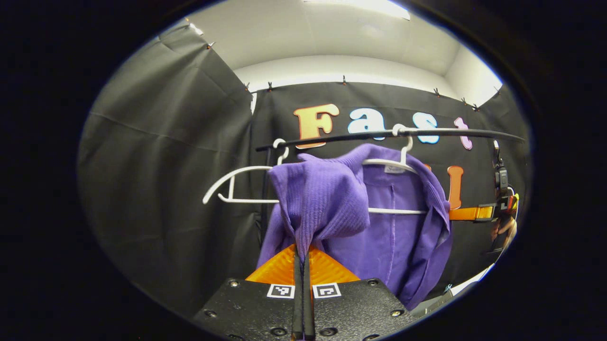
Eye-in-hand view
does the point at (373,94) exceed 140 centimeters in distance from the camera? No
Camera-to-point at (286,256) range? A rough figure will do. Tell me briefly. 10 centimeters, roughly.
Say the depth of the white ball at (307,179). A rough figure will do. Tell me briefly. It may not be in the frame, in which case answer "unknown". unknown
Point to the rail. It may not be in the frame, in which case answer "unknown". (379,135)
